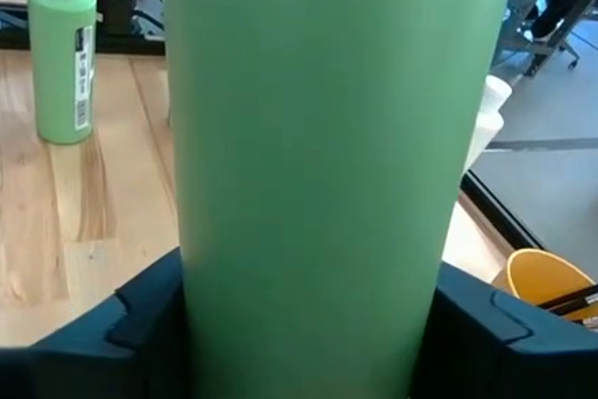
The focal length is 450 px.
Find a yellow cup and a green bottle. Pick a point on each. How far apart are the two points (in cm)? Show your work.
Yellow cup: at (538, 276), depth ~ 32.4 cm
Green bottle: at (62, 2), depth ~ 33.0 cm
Offset across the image ~ 40.8 cm
Depth offset = 33.0 - 32.4 = 0.6 cm
Total distance = sqrt(offset across the image**2 + depth offset**2) = sqrt(40.8**2 + 0.6**2) = 40.8 cm
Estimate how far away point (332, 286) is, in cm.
6.2
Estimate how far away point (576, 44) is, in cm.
406.7
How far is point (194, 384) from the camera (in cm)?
8.3
